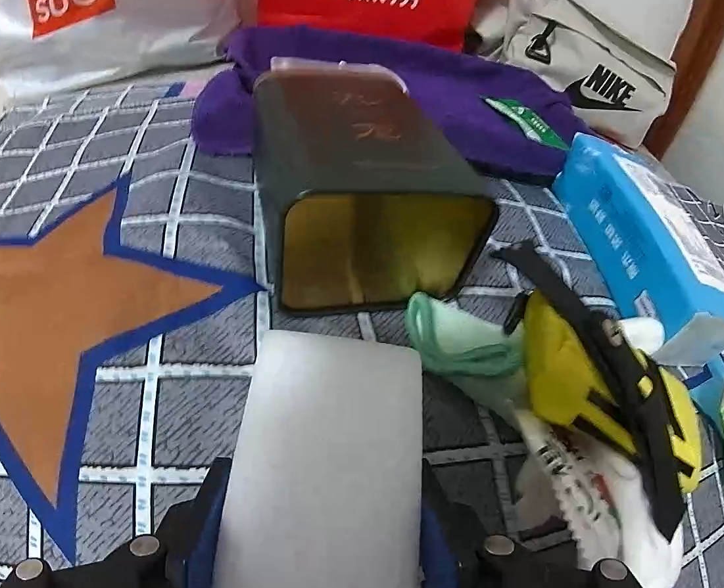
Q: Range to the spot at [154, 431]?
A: Close to 0.118 metres.
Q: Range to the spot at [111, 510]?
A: Close to 0.097 metres.
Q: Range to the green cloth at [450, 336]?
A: Close to 0.166 metres.
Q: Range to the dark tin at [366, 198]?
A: Close to 0.125 metres.
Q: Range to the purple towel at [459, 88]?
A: Close to 0.388 metres.
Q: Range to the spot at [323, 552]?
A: Close to 0.077 metres.
